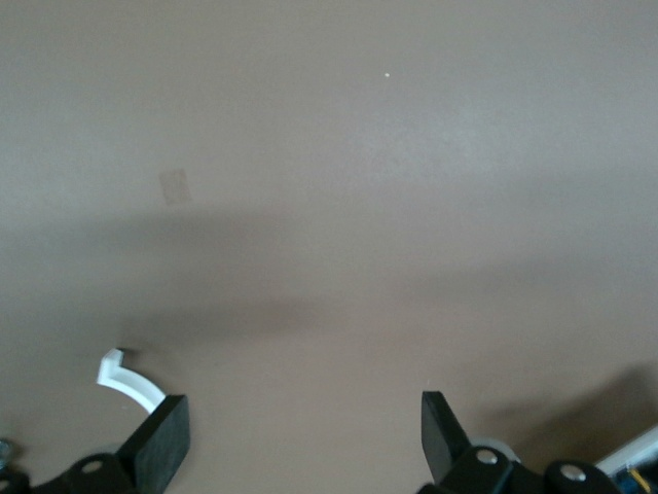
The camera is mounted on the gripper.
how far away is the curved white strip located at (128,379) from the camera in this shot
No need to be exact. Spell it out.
Thirty-eight centimetres.

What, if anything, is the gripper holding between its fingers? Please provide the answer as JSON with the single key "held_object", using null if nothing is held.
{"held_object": null}

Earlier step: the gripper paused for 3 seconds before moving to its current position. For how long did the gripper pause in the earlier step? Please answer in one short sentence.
The gripper paused for 3 seconds.

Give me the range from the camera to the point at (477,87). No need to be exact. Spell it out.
Thirty-seven centimetres.

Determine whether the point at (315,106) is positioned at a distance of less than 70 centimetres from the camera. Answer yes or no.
Yes.

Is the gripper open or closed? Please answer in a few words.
The gripper is open.

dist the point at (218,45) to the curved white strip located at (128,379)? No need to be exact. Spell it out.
Thirty-two centimetres.

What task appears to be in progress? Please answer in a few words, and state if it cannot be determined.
Cannot be determined from this view.

